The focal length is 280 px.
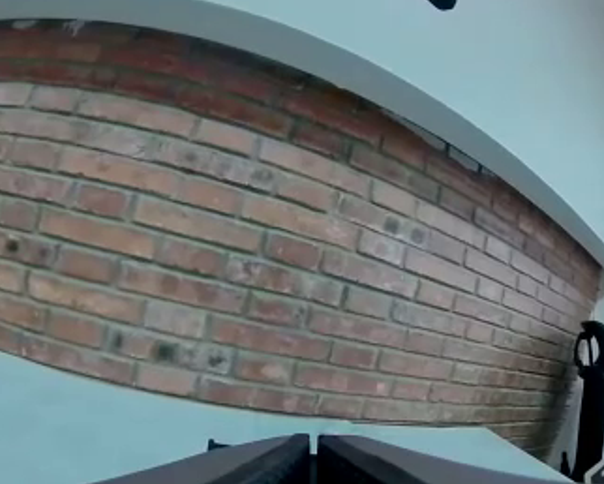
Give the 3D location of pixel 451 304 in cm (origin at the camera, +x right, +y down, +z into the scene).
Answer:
(35.9, 14.2, 61.7)

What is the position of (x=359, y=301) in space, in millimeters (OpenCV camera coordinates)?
(116, 118, 554)

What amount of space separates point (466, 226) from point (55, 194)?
2.854 feet

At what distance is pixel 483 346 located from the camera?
0.64 m

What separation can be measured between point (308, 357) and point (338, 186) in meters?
0.34

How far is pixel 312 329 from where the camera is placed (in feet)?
1.72

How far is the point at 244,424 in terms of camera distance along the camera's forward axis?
0.42 metres

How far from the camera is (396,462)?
67 millimetres

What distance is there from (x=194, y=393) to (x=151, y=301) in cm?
18.5

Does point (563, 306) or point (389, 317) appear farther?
point (563, 306)

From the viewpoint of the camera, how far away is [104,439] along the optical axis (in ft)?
0.90

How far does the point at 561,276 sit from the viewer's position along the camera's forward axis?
76.7 centimetres

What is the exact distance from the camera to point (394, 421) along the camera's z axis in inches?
21.80

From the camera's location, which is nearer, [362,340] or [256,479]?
[256,479]

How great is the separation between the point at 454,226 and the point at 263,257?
0.46m

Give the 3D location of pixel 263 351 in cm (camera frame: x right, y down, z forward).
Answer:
(-7.3, 20.2, 49.5)

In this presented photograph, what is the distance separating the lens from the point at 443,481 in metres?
0.05

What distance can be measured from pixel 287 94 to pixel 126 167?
329 mm

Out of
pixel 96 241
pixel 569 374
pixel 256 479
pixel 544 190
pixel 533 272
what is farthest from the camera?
pixel 569 374

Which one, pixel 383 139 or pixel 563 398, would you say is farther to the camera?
pixel 563 398

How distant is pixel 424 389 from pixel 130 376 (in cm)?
64.0

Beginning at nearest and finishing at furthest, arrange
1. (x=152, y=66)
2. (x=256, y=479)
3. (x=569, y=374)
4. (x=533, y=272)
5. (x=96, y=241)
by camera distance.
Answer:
(x=256, y=479), (x=96, y=241), (x=152, y=66), (x=533, y=272), (x=569, y=374)

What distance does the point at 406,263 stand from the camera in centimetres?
59.1
